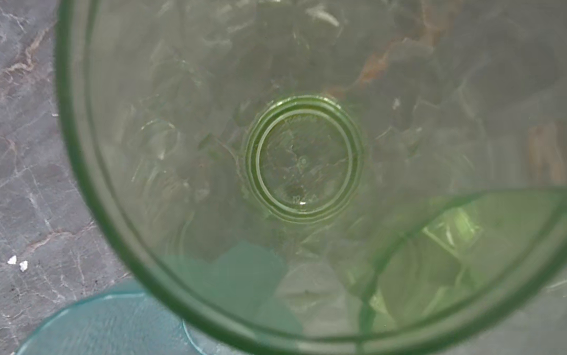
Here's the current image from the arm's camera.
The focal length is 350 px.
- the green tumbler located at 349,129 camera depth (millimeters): 192
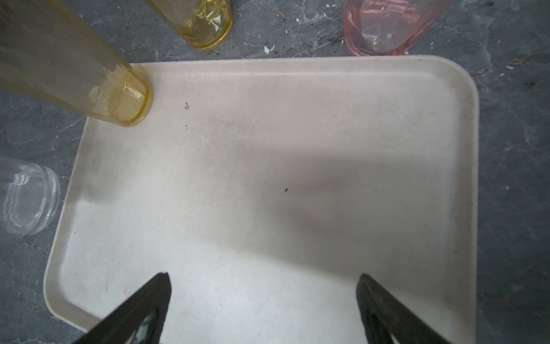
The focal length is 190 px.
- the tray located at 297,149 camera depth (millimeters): 176
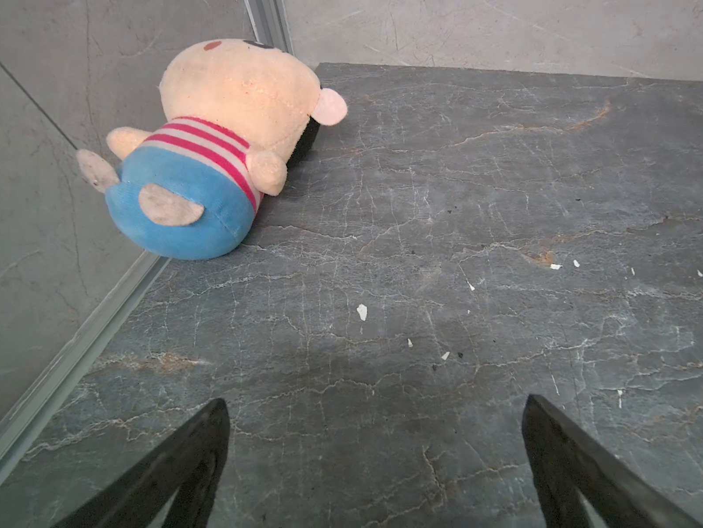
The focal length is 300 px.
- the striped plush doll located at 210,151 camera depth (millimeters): 188
